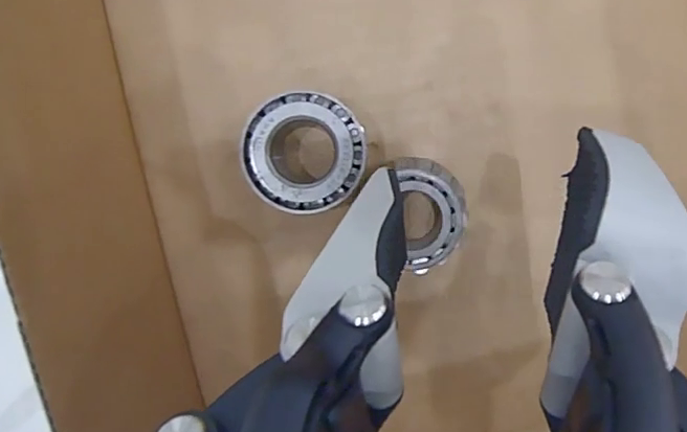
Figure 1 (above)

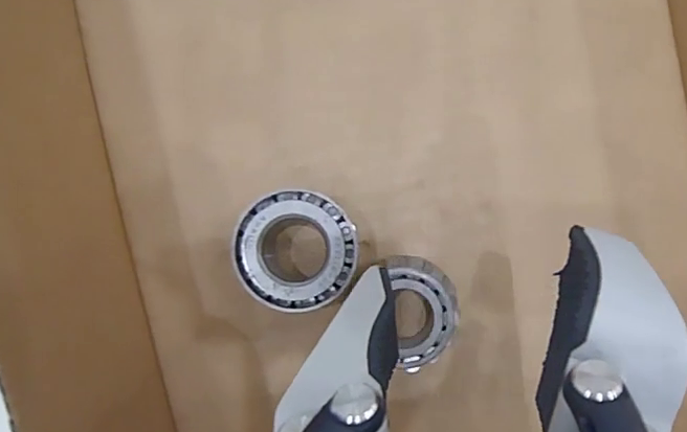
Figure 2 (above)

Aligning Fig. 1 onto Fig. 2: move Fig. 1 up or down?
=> down
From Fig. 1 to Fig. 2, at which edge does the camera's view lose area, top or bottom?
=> bottom
